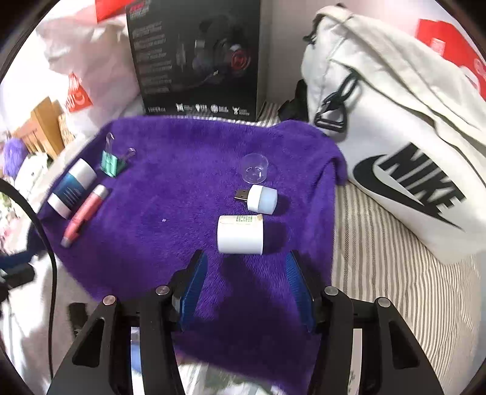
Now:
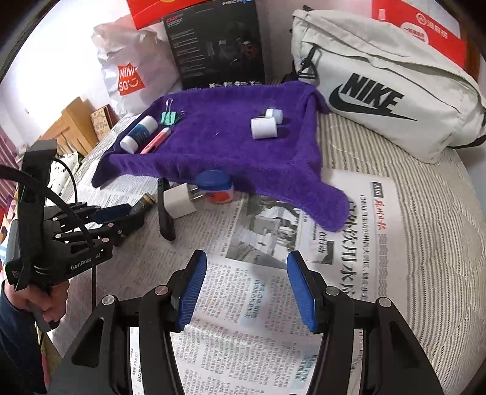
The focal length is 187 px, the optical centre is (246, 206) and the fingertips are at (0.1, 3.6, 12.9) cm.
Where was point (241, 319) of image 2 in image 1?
out of view
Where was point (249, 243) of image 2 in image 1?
out of view
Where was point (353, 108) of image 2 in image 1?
[389, 192]
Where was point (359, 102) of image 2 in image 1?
[401, 189]
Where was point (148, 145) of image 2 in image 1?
[77, 215]
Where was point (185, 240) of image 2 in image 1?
out of view
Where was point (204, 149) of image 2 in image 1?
[144, 250]
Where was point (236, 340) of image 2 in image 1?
out of view
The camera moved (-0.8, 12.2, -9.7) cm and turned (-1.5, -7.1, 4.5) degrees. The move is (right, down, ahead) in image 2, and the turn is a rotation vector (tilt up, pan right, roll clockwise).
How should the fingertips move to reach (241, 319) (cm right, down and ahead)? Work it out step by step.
Same point in image 1: out of view, so can't triangulate
Depth ≈ 12.7 cm
Right of the camera ≈ -0.4 cm
Down from the camera ≈ 8.8 cm
Offset = (right, down, depth) − fingertips = (-0.4, 8.8, 12.7) − (0.1, 3.6, 12.9) = (-0.5, 5.2, -0.2) cm
Between the fingers? no
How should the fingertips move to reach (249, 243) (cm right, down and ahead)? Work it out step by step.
Same point in image 1: out of view, so can't triangulate
Depth ≈ 17.0 cm
Right of the camera = (x − centre x) × depth / focal length = (249 − 246) × 17.0 / 187 = 0.3 cm
Down from the camera = (y − centre y) × depth / focal length = (243 − 206) × 17.0 / 187 = 3.4 cm
Offset = (right, down, depth) − fingertips = (0.3, 3.4, 17.0) − (0.1, 3.6, 12.9) = (0.2, -0.2, 4.1) cm
Between the fingers? no
